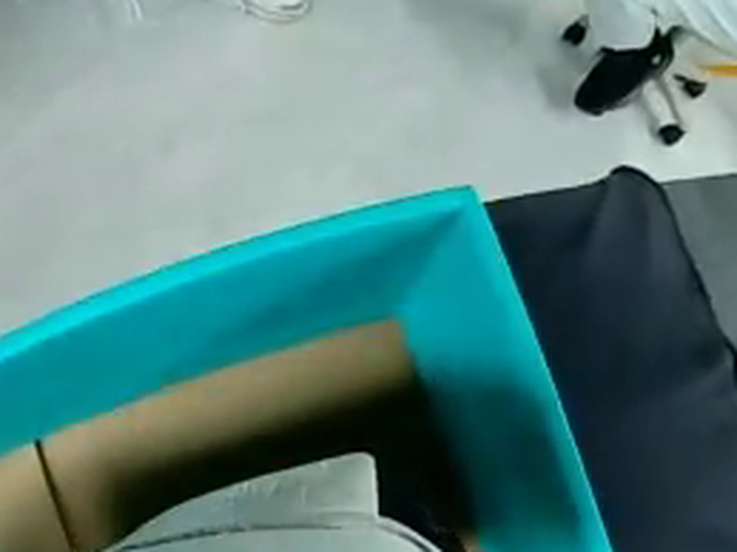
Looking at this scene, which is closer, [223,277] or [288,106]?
[223,277]

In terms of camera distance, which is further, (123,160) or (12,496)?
(123,160)

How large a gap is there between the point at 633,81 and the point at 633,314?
42.85 inches

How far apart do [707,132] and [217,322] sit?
1588 millimetres

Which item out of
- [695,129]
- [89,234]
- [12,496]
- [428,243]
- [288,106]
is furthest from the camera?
[695,129]

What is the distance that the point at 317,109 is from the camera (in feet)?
4.19

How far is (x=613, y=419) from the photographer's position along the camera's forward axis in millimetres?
329

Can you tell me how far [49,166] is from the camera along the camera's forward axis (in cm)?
118.1

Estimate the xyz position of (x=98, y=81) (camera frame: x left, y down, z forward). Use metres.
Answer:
(0.635, -0.493, 1.263)

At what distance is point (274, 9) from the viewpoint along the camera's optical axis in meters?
1.31

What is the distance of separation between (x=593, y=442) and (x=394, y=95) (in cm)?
111.6

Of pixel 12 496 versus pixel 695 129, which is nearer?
pixel 12 496

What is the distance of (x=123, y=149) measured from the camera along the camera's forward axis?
1.21 metres

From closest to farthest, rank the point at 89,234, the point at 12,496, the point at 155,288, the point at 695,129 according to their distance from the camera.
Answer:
the point at 155,288 → the point at 12,496 → the point at 89,234 → the point at 695,129

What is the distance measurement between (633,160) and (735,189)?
1.02 meters

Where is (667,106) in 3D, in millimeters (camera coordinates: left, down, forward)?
(-750, -499, 1420)

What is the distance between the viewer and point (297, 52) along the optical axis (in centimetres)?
132.7

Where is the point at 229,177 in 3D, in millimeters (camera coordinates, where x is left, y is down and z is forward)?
(285, -211, 1201)

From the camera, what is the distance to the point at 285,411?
302 mm

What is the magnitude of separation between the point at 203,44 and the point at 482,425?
4.329 feet

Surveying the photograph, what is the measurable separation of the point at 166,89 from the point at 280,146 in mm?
318

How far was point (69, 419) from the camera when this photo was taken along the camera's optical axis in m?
0.28

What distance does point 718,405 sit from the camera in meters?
0.34
